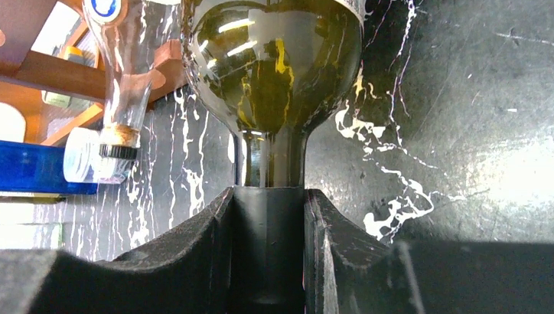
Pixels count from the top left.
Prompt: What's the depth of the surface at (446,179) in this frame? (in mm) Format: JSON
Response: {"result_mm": 136}

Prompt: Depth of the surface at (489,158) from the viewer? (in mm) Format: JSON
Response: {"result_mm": 125}

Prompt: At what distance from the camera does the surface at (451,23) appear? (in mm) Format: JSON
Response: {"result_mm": 142}

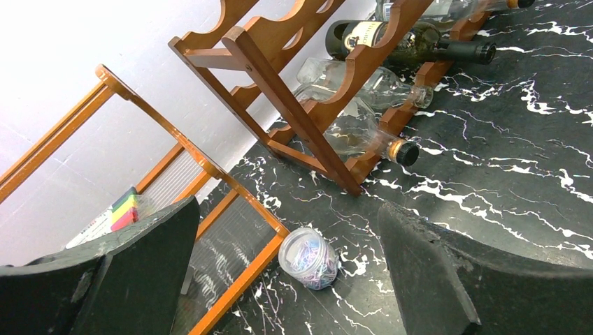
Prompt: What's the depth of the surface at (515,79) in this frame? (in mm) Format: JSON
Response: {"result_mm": 397}

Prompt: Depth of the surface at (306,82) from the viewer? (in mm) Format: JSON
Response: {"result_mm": 571}

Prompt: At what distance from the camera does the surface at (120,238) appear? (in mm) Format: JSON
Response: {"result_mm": 94}

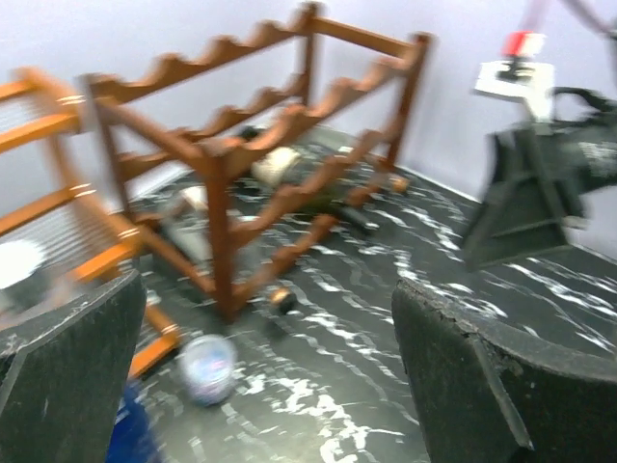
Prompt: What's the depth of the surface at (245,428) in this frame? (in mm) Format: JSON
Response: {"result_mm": 450}

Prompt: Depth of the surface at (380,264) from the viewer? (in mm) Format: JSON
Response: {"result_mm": 649}

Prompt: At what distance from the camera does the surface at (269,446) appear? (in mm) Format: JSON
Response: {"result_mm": 440}

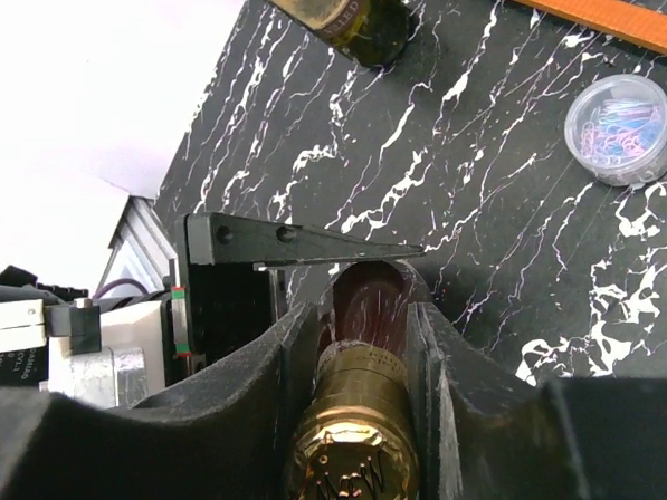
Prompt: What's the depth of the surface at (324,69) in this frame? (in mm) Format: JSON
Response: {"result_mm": 536}

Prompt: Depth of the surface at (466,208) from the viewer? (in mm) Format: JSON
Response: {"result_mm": 393}

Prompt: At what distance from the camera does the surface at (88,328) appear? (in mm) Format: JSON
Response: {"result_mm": 176}

